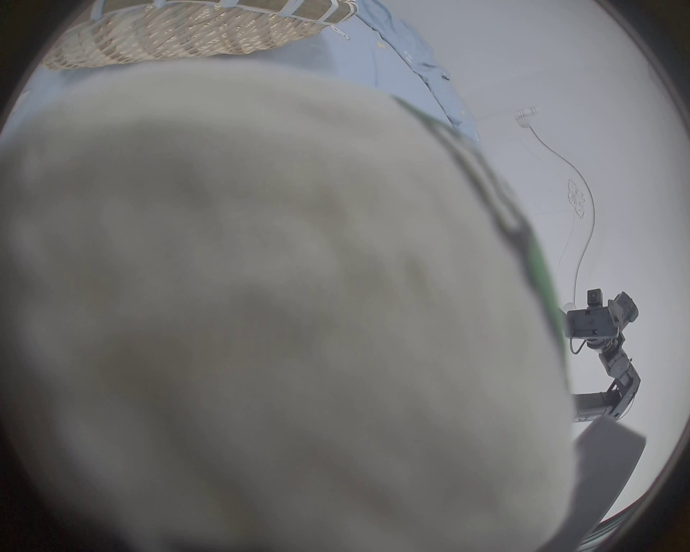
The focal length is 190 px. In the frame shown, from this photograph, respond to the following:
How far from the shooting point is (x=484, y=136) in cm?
91.2
